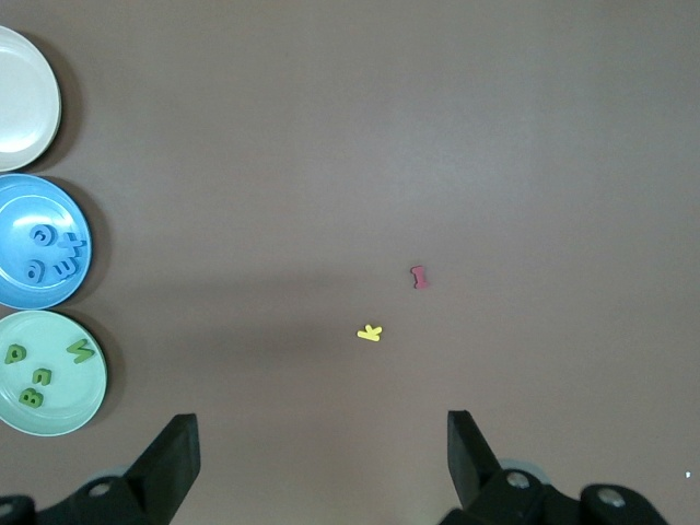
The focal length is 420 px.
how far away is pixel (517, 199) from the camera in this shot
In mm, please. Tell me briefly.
595 millimeters or so.
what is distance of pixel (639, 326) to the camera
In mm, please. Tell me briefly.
Approximately 610 millimeters.
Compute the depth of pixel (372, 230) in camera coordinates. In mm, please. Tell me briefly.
Its depth is about 609 millimeters.
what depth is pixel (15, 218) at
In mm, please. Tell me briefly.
I'd estimate 617 millimeters.
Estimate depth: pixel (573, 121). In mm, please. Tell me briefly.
579 millimeters from the camera.
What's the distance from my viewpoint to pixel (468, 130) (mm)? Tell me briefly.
Estimated at 587 millimeters.
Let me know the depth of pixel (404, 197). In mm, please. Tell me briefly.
It's 602 millimeters away.
